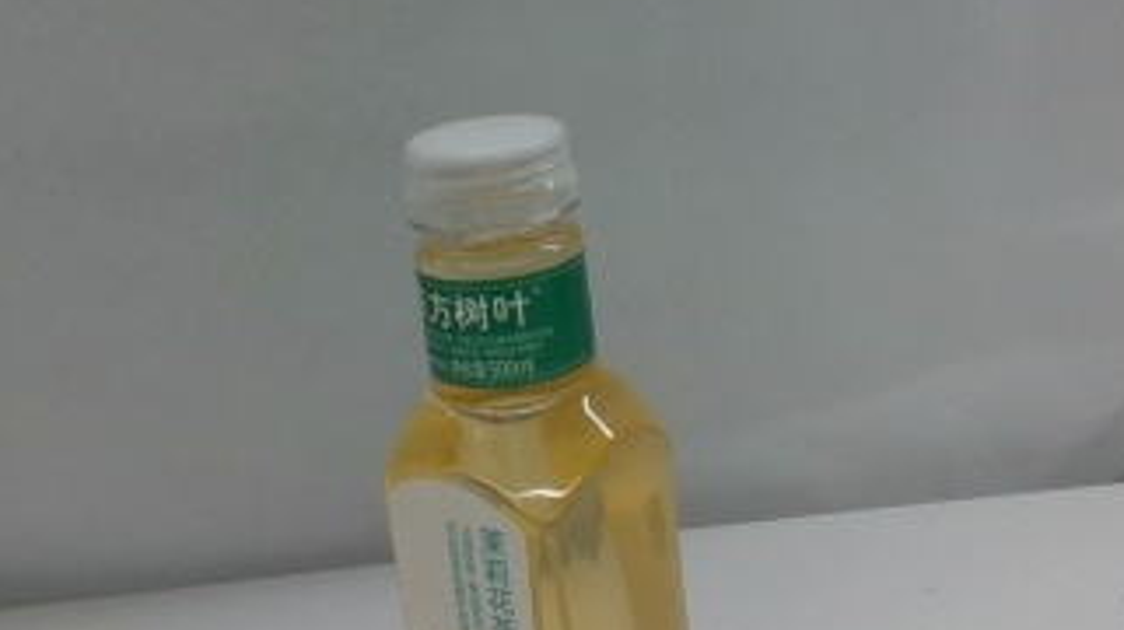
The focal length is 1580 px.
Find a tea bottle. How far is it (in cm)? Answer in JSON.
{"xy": [526, 621], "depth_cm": 36.0}
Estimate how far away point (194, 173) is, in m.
0.58
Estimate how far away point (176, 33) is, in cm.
56.0
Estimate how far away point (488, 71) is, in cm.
56.8
